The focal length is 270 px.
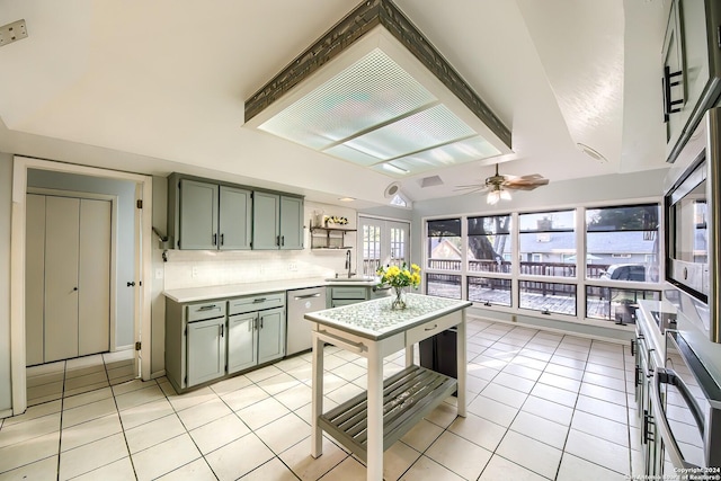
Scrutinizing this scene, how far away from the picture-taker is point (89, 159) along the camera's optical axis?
2.53 metres

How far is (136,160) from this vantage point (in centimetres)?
260

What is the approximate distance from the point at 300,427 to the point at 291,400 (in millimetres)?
425

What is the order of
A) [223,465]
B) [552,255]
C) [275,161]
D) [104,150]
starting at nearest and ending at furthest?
[223,465], [104,150], [275,161], [552,255]

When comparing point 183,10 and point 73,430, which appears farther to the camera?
point 73,430

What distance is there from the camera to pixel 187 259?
11.0ft

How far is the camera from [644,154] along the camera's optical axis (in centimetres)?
230

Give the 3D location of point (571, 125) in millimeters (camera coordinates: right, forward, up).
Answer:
(1576, 2047, 857)

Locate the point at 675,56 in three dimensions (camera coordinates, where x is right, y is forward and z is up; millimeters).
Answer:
(1123, 979, 655)

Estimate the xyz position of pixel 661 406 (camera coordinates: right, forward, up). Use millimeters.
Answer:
(1202, 1094, -660)

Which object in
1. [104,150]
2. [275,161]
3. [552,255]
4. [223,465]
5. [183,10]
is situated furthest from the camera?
[552,255]

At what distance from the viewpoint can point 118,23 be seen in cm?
153

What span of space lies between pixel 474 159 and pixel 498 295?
3.41 meters

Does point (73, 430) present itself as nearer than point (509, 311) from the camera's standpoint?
Yes

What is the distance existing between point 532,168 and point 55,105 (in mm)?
5369

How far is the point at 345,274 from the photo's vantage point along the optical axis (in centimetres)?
507

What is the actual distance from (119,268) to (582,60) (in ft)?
16.7

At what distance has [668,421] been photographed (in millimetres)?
999

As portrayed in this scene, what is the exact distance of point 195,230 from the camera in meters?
3.10

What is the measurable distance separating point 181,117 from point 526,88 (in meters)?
2.78

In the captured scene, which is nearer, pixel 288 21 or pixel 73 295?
pixel 288 21

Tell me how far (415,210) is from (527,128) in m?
3.83

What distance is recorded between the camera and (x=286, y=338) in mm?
3543
